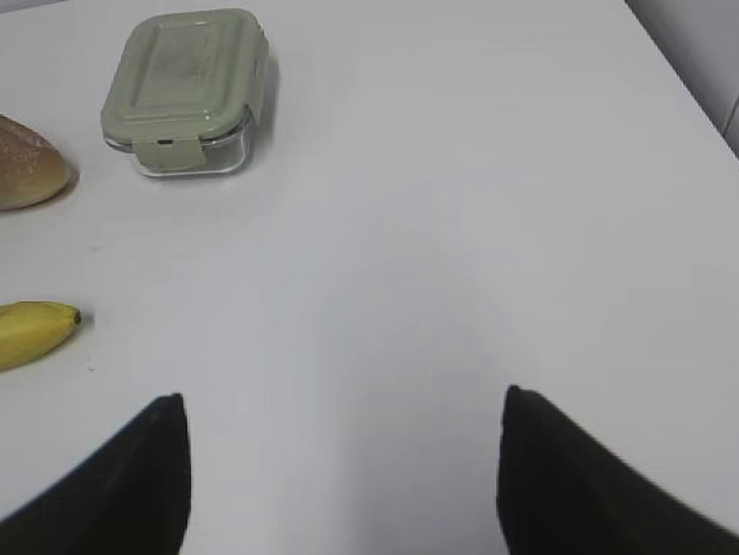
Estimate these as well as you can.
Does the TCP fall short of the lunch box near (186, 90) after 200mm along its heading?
yes
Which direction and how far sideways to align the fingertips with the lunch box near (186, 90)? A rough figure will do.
left: 4in
